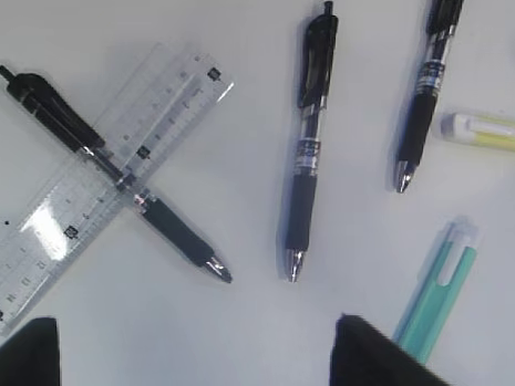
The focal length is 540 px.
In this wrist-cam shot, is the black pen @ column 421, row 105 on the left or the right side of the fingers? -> right
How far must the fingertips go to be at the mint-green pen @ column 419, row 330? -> about 0.201 metres
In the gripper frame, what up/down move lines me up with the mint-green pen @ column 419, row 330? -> 0.085 metres down
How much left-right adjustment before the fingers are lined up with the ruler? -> 0.011 metres to the left
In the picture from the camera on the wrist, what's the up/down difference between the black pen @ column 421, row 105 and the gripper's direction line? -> 0.021 metres up
